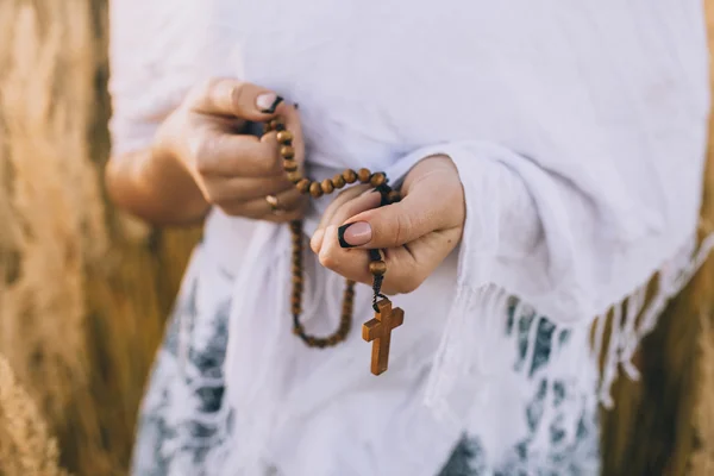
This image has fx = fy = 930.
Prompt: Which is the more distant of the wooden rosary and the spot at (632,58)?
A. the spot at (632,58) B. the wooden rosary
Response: A.

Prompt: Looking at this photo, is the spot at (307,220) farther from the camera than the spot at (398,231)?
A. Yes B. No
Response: A.

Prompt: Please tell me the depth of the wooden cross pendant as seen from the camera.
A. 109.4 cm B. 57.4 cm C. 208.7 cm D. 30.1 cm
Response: B.

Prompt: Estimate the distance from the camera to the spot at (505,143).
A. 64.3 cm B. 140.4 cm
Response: A.

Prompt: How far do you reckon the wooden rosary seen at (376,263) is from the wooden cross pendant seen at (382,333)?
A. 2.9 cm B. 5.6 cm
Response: B.

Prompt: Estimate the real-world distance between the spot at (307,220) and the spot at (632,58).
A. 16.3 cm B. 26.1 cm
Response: B.

